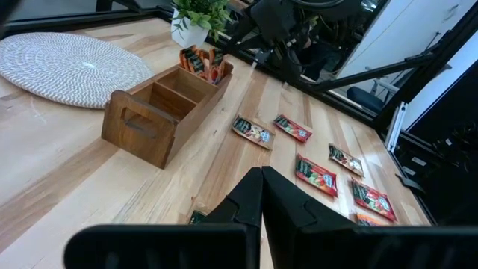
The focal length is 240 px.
1. Check whether the brown wooden three-compartment tray seen at [160, 115] sits less than 4 inches away from the jaw tips. Answer yes or no.
No.
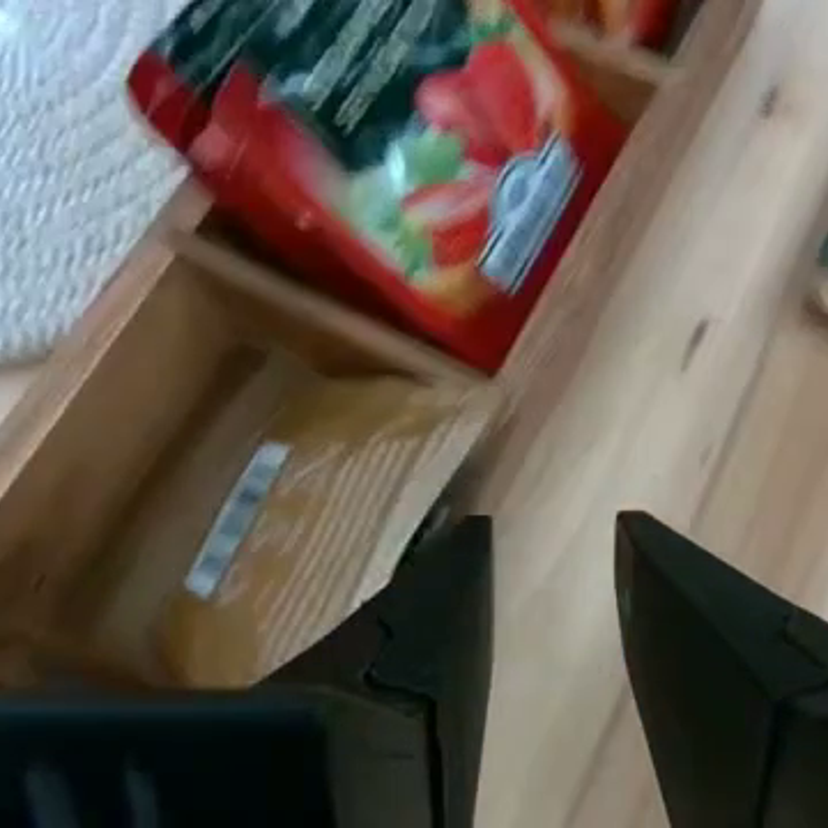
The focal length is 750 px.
2. Check whether the pale beige sachet seen at [270, 518] sits less than 5 inches away from the jaw tips. Answer yes or no.
Yes.
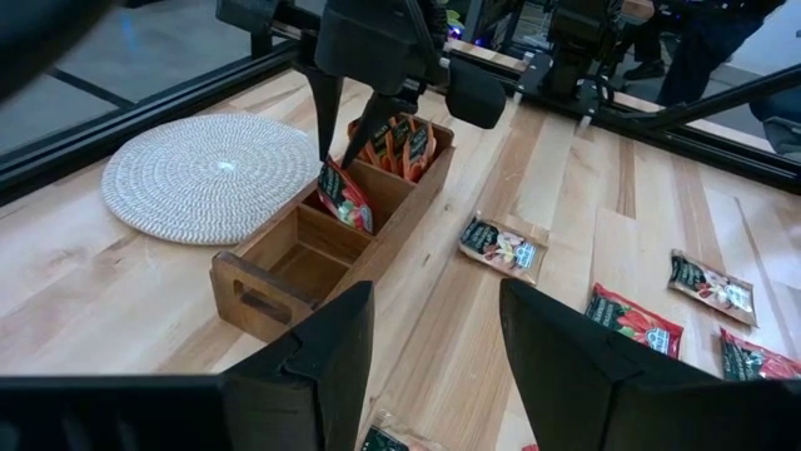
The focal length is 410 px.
3. Check whether the tray seen at [328, 246] sits less than 10 inches away from the jaw tips. Answer yes or no.
Yes.
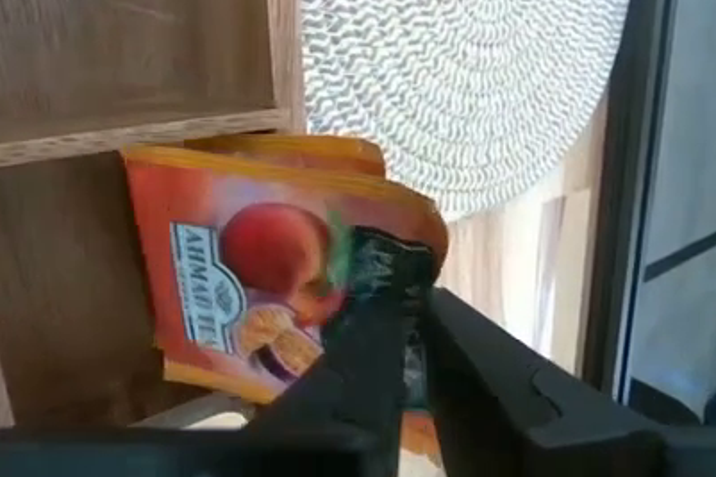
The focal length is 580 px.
4. Check whether the brown wooden tray seen at [52, 43] sits less than 6.5 inches away from the jaw tips. Answer yes or no.
Yes.
